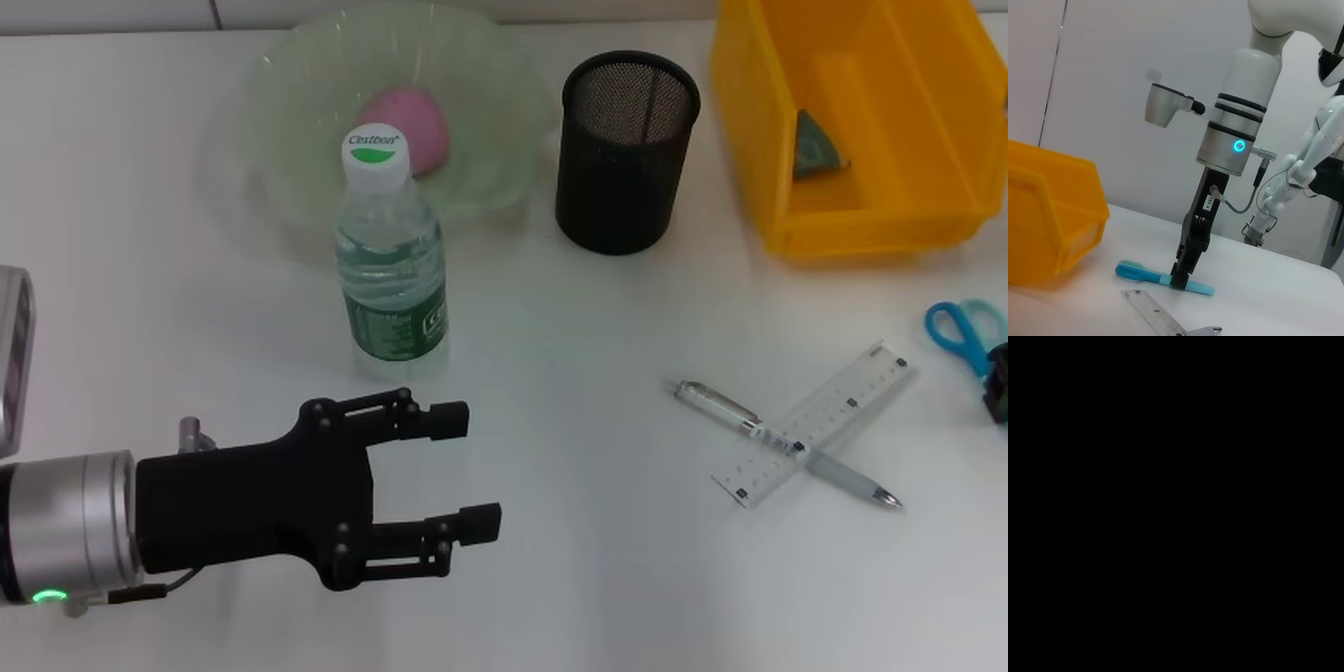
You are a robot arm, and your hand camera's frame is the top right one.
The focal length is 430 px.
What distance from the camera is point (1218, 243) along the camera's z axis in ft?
2.41

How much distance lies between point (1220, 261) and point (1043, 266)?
0.31 m

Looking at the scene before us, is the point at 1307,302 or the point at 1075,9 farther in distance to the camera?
the point at 1075,9

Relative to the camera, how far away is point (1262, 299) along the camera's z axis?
0.55m

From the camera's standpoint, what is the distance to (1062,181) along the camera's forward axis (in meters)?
0.53

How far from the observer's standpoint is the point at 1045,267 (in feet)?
1.37

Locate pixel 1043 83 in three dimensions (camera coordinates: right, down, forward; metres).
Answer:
(-0.249, -0.159, 0.803)

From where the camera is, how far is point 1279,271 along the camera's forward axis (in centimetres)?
66.8

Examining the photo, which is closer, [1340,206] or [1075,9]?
[1075,9]

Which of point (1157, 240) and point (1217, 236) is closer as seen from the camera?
point (1157, 240)

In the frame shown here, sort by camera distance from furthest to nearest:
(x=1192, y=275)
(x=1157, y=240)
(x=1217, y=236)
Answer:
(x=1217, y=236)
(x=1157, y=240)
(x=1192, y=275)

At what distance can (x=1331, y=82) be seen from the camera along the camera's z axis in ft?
6.42

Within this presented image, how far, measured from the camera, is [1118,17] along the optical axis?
788 mm

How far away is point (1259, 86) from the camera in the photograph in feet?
1.52

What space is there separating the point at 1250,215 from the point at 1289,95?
2.223ft

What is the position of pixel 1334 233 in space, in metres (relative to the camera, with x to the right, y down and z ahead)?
(0.710, 0.294, 1.940)

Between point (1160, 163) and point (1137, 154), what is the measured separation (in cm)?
5.0

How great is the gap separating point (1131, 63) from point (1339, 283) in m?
0.52

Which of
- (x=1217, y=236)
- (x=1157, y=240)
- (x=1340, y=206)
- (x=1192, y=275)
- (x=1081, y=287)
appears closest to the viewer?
(x=1081, y=287)

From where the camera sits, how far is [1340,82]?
6.526 ft

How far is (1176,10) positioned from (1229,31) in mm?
104

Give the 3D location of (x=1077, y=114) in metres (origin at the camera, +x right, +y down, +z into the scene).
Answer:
(-0.189, -0.102, 0.817)

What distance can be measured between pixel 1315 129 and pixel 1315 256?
0.61 metres
